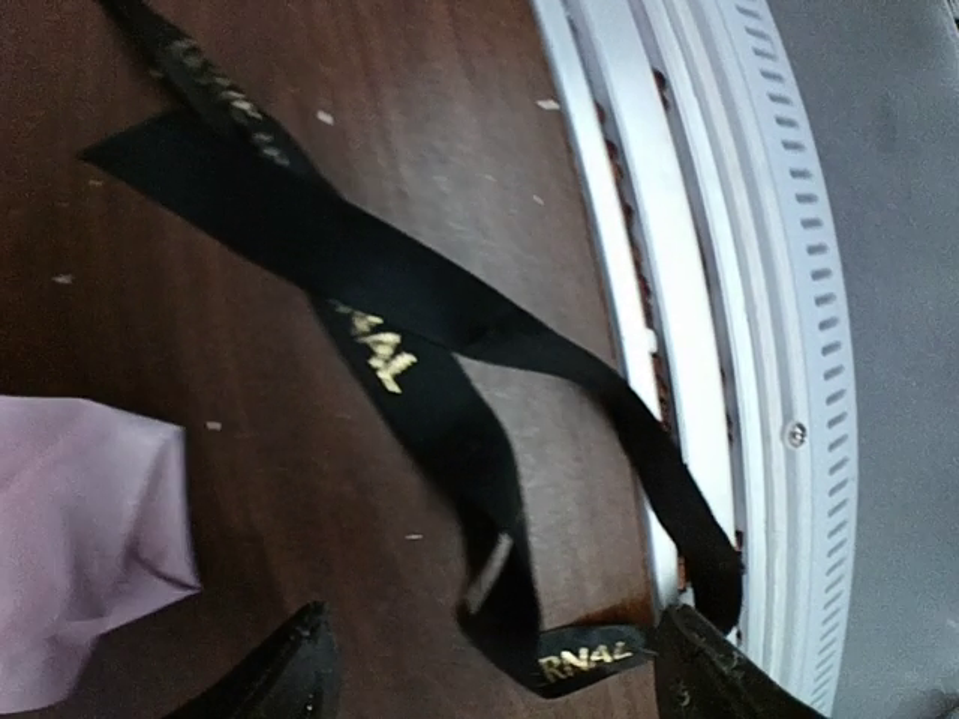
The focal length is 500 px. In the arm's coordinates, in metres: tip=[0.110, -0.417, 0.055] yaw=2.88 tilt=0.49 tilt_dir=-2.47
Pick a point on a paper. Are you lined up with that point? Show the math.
Paper: pixel (95, 528)
Going straight down, the gripper lands at: (445, 550)
Error right in the picture ≈ -0.102 m
Error up in the picture ≈ 0.010 m
Picture right, in the arm's axes = (cos(yaw), sin(yaw)) = (cos(2.88), sin(2.88)) = (-0.966, 0.259)
Picture up, in the arm's axes = (-sin(yaw), cos(yaw)) = (-0.259, -0.966)
Move = error right * picture right + error up * picture up = -0.102 * (-0.966, 0.259) + 0.010 * (-0.259, -0.966) = (0.096, -0.036) m
Goal = tip + move = (0.110, -0.417) + (0.096, -0.036) = (0.206, -0.453) m
Length of the move = sqrt(0.096^2 + (-0.036)^2) = 0.103 m
Lined up (within 0.02 m)? 0.103 >= 0.02, so no
